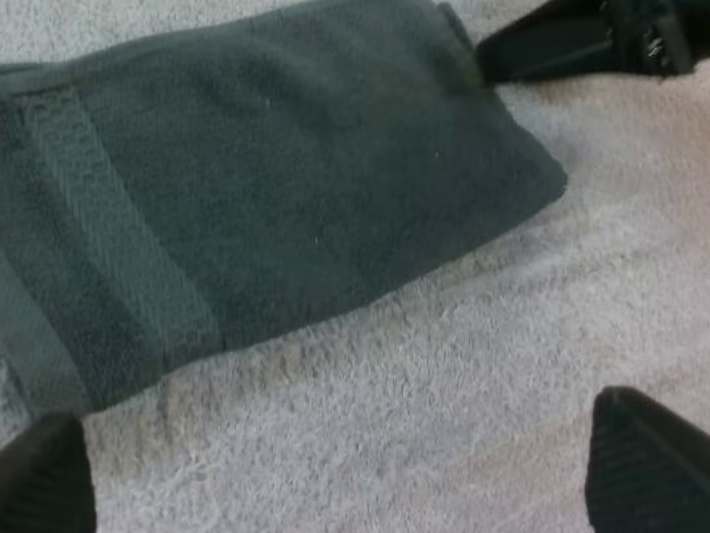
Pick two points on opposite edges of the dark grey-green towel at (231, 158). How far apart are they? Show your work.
Actual span ≈ 14.6 cm
Edge pixels: (181, 32), (298, 327)
Span in the image = √((298 − 181)² + (327 − 32)²) = 317 px
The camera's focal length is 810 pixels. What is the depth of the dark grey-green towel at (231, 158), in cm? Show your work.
Depth = focal length × actual span ÷ span in the image = 810 × 14.6 ÷ 317 = 37.3 cm
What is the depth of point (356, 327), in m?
0.370
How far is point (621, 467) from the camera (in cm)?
9.1
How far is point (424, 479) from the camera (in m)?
0.361
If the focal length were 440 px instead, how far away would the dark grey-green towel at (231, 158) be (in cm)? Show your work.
Depth = focal length × actual span ÷ span in the image = 440 × 14.6 ÷ 317 = 20.3 cm
